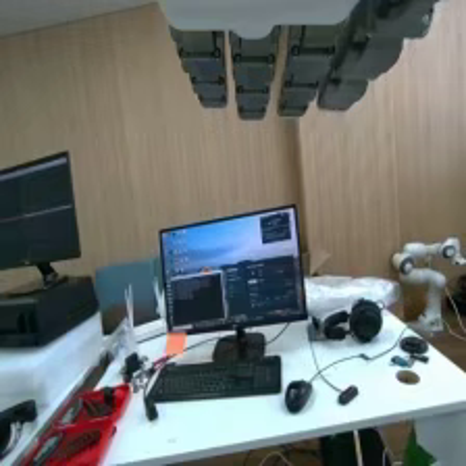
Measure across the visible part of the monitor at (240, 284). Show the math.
Physical span ≈ 53.6 cm
Edges: (164, 292), (303, 278)
Apparent span = √((303 − 164)² + (292 − 278)²) = 140 px
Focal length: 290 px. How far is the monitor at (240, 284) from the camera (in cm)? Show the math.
Distance = focal length × physical span / apparent span = 290 × 53.6 / 140 = 111.0 cm
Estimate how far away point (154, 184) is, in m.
2.78
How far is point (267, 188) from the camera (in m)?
2.80
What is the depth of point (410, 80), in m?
2.58
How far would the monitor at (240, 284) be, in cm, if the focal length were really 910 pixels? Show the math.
Distance = focal length × physical span / apparent span = 910 × 53.6 / 140 = 348.4 cm
